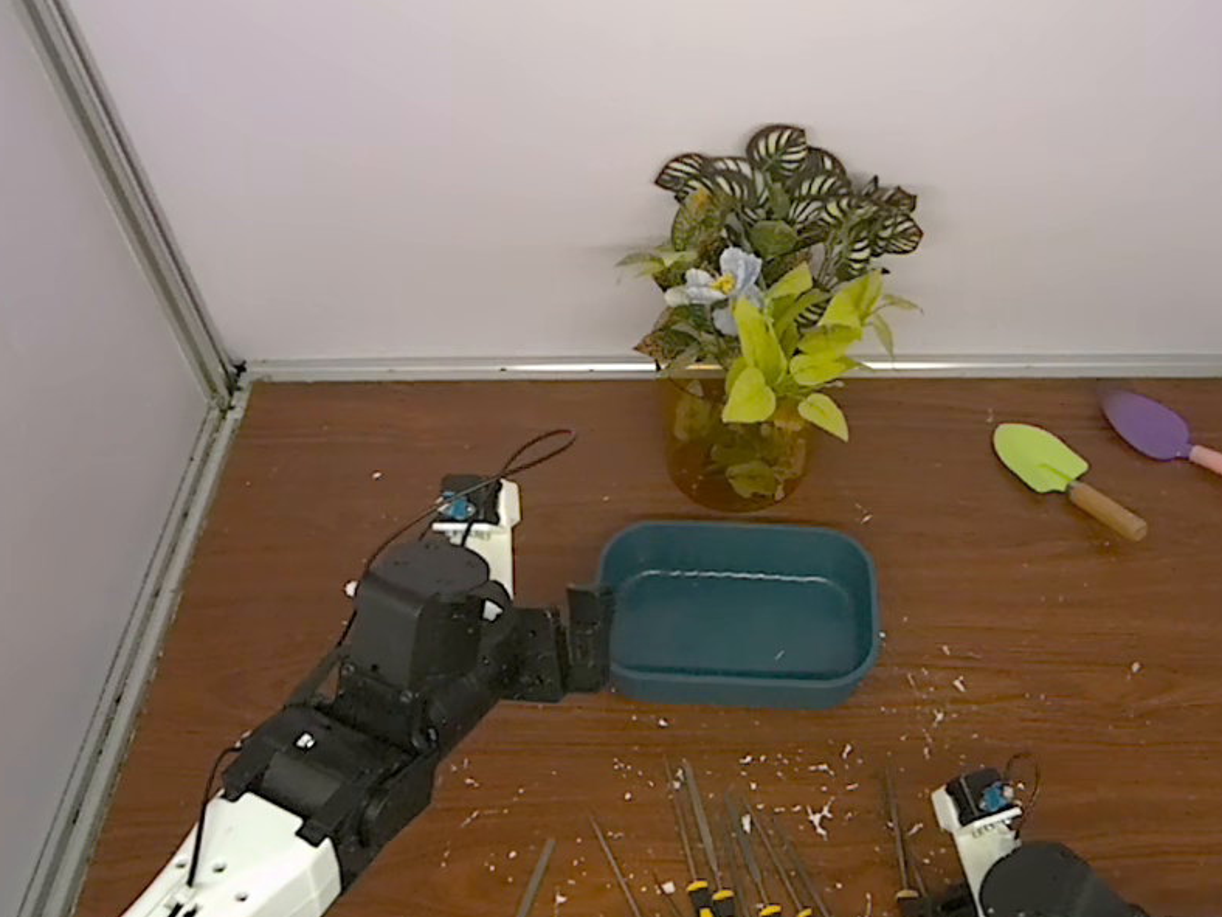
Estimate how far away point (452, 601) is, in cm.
58.5
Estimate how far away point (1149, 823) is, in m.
0.961
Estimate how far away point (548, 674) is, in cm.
70.3
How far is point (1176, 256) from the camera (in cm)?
114.7
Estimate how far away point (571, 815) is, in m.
0.919
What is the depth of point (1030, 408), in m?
1.208
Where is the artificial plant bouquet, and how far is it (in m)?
(774, 255), 1.054 m
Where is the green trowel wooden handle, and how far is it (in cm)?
(1042, 461), 115.8 cm
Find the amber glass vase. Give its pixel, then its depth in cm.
(720, 464), 113.0 cm
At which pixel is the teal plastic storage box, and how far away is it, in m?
(745, 616), 1.055 m
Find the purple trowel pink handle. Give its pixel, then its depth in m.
(1154, 429), 1.188 m
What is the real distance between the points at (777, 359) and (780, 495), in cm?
22.1
